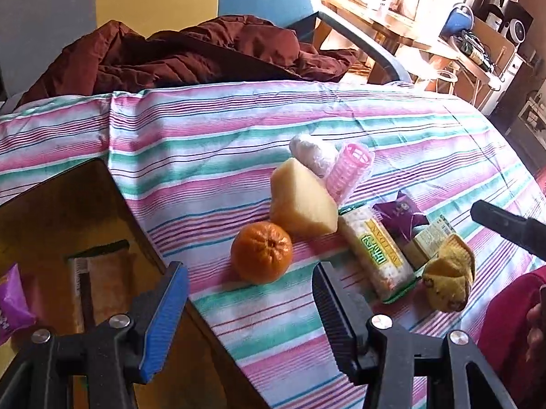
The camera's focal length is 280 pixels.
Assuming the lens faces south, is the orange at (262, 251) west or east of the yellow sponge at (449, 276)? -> east
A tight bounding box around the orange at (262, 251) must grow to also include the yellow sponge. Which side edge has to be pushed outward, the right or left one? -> right
